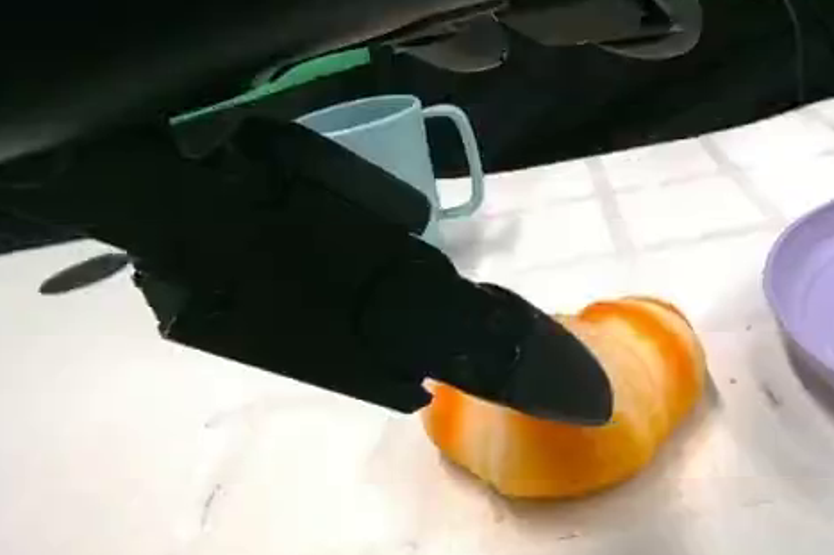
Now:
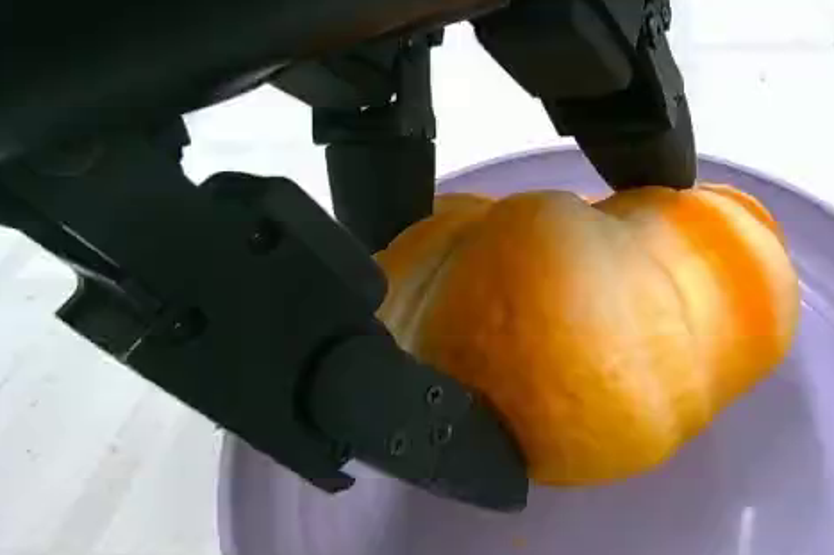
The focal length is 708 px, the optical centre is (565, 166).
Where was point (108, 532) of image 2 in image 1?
[722, 475]
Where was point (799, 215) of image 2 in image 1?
out of view
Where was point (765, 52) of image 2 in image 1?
out of view
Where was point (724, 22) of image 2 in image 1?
out of view
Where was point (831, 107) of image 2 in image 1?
out of view
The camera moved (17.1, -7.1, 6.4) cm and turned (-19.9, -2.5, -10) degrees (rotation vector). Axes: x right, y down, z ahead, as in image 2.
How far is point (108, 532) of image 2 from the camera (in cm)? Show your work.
In image 1: (722, 475)
Lens distortion: too large to triangulate
Depth by eye ≈ 18.4 cm
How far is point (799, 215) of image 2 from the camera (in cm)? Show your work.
In image 1: out of view, so can't triangulate
Depth by eye ≈ 23.3 cm
